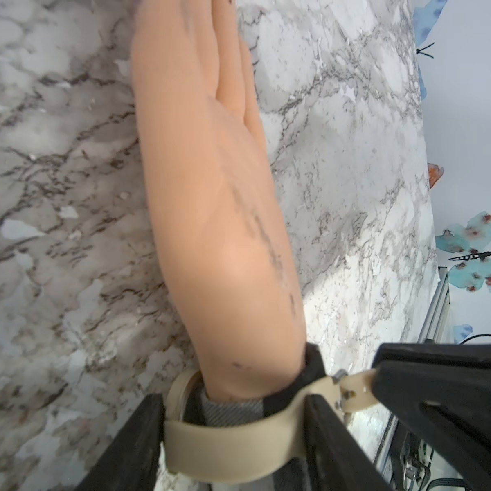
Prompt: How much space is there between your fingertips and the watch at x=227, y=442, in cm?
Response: Close to 2.4cm.

